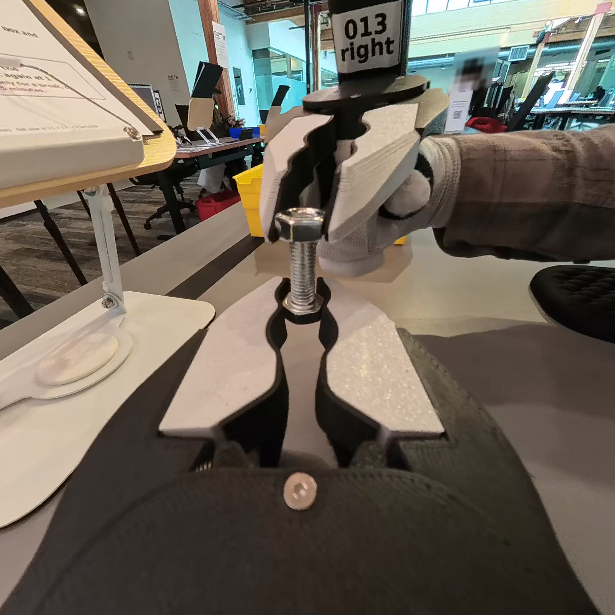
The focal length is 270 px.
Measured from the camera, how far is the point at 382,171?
0.322ft

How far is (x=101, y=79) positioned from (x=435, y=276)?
41.0cm

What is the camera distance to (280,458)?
0.178 m

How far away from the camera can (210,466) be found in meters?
0.062

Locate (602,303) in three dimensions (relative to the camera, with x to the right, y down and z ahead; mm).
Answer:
(278, -4, 263)

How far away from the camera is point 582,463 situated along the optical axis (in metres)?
0.171

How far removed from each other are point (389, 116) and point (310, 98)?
0.064 m

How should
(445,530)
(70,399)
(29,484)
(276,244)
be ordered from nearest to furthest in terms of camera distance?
(445,530) → (29,484) → (70,399) → (276,244)

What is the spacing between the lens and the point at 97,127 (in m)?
0.206

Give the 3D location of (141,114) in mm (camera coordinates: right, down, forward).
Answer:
(-157, -183, 249)

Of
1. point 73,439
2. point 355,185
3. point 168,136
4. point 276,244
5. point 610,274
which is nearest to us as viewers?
point 355,185

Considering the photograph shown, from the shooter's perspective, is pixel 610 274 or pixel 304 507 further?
pixel 610 274

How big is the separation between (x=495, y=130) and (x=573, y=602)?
8.624ft

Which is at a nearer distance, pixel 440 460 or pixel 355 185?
pixel 440 460

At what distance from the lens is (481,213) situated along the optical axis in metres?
0.213

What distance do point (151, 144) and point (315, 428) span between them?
0.285 metres

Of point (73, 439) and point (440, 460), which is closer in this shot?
point (440, 460)

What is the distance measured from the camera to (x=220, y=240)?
0.492 meters

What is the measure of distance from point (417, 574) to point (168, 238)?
2929 mm

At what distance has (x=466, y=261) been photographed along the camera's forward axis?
1.268ft

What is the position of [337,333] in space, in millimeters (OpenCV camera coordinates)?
(10, 9, 92)

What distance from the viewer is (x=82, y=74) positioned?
0.225 m

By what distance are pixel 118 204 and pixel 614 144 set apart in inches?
70.46
